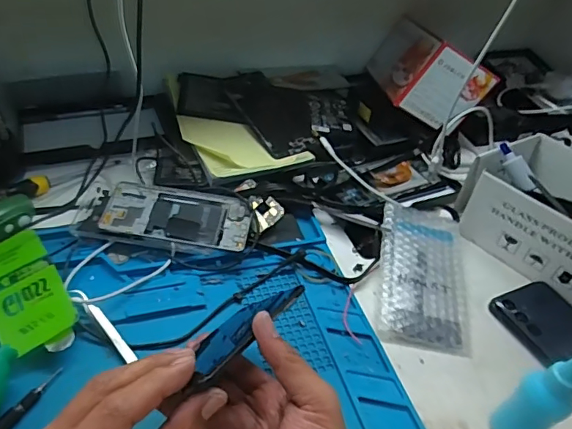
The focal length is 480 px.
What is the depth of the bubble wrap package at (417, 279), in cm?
52.0
